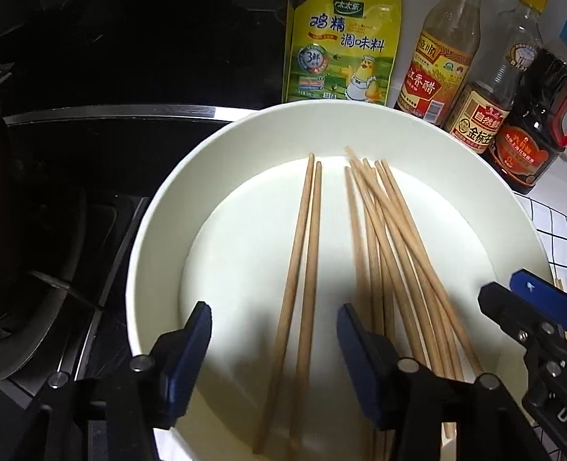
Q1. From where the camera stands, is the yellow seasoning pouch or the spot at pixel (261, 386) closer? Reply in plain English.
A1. Of the yellow seasoning pouch and the spot at pixel (261, 386), nearest the camera position is the spot at pixel (261, 386).

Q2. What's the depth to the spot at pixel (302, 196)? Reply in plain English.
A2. The distance from the camera to the spot at pixel (302, 196) comes out to 23.2cm.

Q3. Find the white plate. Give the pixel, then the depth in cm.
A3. (162, 239), 16.6cm

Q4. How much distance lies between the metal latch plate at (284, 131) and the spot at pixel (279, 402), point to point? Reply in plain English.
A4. This photo doesn't show any metal latch plate.

